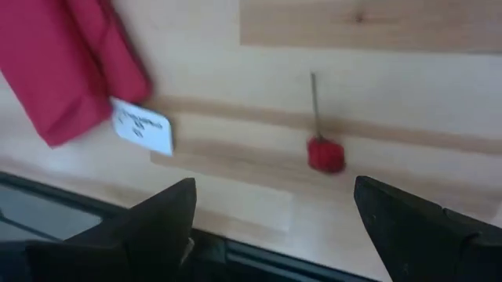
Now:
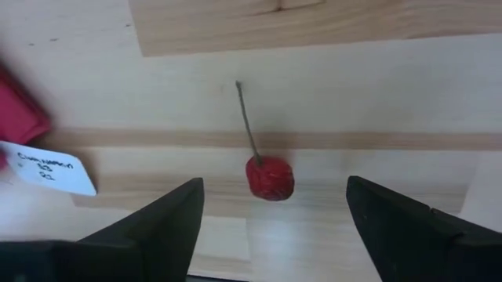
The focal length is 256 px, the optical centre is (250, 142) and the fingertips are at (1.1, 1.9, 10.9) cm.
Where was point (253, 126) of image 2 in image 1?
[322, 110]
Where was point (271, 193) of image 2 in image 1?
[326, 166]
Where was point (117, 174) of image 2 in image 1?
[195, 138]
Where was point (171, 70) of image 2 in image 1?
[260, 58]
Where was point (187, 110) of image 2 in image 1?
[266, 92]
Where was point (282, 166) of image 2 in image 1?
[338, 147]
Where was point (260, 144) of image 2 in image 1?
[322, 127]
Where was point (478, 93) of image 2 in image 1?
out of view
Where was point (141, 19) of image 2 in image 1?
[246, 16]
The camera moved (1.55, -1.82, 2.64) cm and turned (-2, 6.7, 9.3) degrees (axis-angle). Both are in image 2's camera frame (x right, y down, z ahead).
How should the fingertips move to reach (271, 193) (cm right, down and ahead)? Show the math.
Same point in image 1: (326, 166)
Lens distortion: small
Without the rotation = (326, 166) rotated by (2, -6.7, -9.3) degrees = (296, 147)
Disparity in y = 147 - 193 = -46 px
Pixels from centre = 147 - 142 = 5 px
Depth = (focal length × move down - pixels from centre × move ahead) / disparity = (256 × (-1.82) - 5 × 2.64) / (-46) = (-465.92 - 13.2) / (-46) = -479.12 / (-46) = 10.4 cm
Right of the camera = (x - centre x) × depth / focal length = (271 - 250) × 10.4 / 256 = 0.9 cm
Down from the camera = (y - centre y) × depth / focal length = (193 - 142) × 10.4 / 256 = 2.1 cm
From the fingertips = (right, down, depth) - fingertips = (0.9, 2.1, 10.4) - (1.1, 1.9, 10.9) = (-0.2, 0.2, -0.5) cm
Would closing now pinch that exact spot? yes
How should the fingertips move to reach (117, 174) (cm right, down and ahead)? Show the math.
Same point in image 1: (195, 138)
Lens distortion: small
Without the rotation = (195, 138) rotated by (2, -6.7, -9.3) degrees = (162, 141)
Disparity in x = 162 - 117 = 45 px
Pixels from centre = 162 - 250 = -88 px
Depth = (focal length × move right - pixels from centre × move ahead) / disparity = (256 × 1.55 - (-88) × 2.64) / 45 = (396.8 - (-232.32)) / 45 = 629.12 / 45 = 14.0 cm
Right of the camera = (x - centre x) × depth / focal length = (117 - 250) × 14.0 / 256 = -7.3 cm
Down from the camera = (y - centre y) × depth / focal length = (174 - 142) × 14.0 / 256 = 1.8 cm
From the fingertips = (right, down, depth) - fingertips = (-7.3, 1.8, 14.0) - (1.1, 1.9, 10.9) = (-8.4, -0.1, 3.1) cm
Would closing now pinch that exact spot? no
